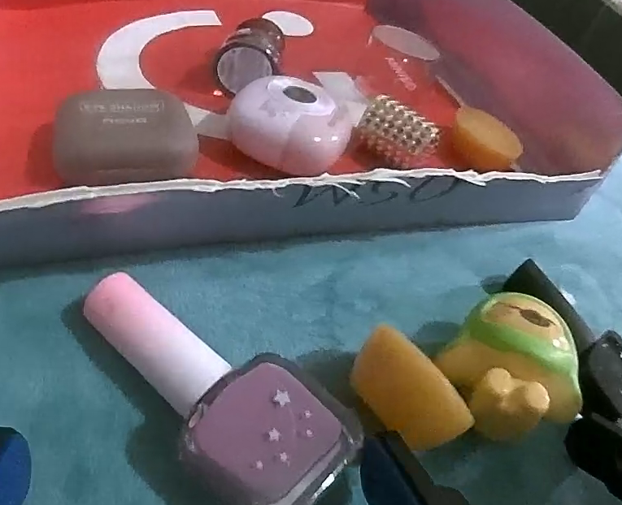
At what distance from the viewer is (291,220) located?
0.504ft

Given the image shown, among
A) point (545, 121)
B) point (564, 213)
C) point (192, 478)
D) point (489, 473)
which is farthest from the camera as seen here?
point (545, 121)

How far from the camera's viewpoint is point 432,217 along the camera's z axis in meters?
0.186

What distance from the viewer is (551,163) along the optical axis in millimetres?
257

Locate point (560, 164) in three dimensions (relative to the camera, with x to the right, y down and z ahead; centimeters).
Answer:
(14.0, -5.0, 25.1)

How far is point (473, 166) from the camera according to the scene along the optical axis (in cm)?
23.4

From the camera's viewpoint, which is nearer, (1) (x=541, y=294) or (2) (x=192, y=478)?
(2) (x=192, y=478)

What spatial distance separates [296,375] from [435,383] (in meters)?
0.035

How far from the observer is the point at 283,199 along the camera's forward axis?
0.449 feet

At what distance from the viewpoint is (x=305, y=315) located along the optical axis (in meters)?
0.153

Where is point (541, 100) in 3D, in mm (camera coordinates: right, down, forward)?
(134, -87, 256)

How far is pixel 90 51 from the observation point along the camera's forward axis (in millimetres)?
221

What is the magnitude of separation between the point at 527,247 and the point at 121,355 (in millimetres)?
178

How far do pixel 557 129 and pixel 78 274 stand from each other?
0.248 metres

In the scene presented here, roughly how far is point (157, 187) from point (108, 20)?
0.192 metres

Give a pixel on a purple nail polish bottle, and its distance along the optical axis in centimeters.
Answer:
[260,434], 10.5 centimeters

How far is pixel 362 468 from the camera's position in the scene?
0.116m

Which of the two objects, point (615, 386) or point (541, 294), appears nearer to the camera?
point (615, 386)
